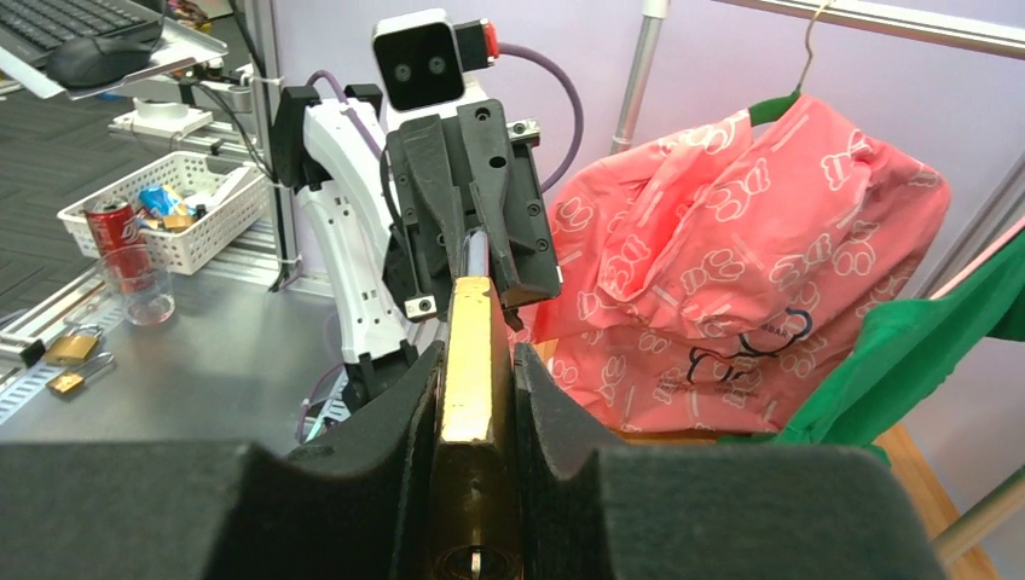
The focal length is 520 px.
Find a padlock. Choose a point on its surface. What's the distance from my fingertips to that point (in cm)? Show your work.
Where the fingertips would meet: pixel (486, 355), depth ≈ 14.9 cm
Padlock: pixel (73, 347), depth ≈ 67.8 cm
Ahead = object depth - fingertip depth = 67.8 - 14.9 = 52.9 cm
Right of the fingertips ≈ -56.6 cm
Down from the fingertips ≈ 6.0 cm
Straight-line distance = sqrt(ahead^2 + right^2 + down^2) = sqrt(52.9^2 + (-56.6)^2 + 6.0^2) = 77.7 cm
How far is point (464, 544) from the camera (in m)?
0.092
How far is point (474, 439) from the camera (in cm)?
8.8
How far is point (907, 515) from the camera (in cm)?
3.1
